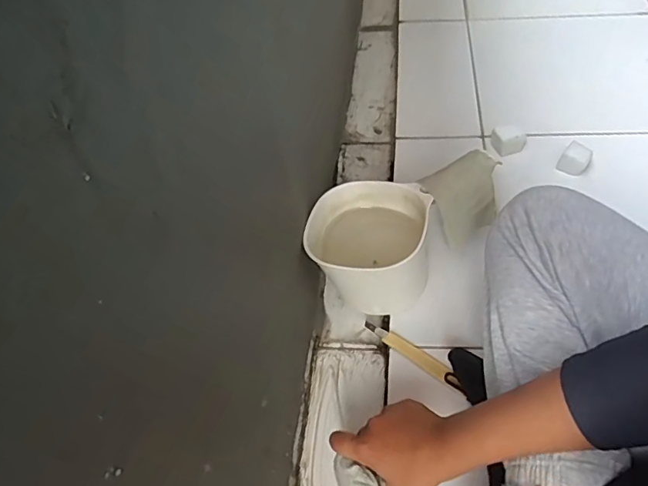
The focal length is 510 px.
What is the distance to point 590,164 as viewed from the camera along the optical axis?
0.750 m

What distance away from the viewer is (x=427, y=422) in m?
0.447

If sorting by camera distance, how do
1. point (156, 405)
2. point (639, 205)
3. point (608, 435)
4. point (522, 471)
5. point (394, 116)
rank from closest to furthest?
point (608, 435), point (522, 471), point (156, 405), point (639, 205), point (394, 116)

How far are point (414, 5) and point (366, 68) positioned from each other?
0.256m

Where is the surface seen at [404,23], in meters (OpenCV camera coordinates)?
(0.179, -0.481, 1.107)

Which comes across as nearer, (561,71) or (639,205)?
(639,205)

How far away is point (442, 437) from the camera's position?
0.422 metres

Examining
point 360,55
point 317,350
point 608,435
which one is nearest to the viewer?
point 608,435

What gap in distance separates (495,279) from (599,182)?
0.388 metres

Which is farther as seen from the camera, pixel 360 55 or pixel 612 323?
pixel 360 55

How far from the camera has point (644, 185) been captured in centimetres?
74.3

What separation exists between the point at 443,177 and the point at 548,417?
0.335 m

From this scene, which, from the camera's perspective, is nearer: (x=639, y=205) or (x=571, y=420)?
(x=571, y=420)

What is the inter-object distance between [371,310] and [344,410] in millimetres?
126

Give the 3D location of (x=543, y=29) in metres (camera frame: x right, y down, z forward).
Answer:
(0.479, -0.466, 1.075)

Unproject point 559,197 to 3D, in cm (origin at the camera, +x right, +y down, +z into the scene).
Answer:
(23.5, -4.6, 48.7)

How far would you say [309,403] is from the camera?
595mm

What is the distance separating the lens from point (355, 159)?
2.799 ft

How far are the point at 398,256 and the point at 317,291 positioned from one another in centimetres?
12.2

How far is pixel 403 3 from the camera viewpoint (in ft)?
3.680

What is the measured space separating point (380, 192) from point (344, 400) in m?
0.261

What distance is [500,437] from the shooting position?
1.265ft

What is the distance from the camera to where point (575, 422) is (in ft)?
1.149
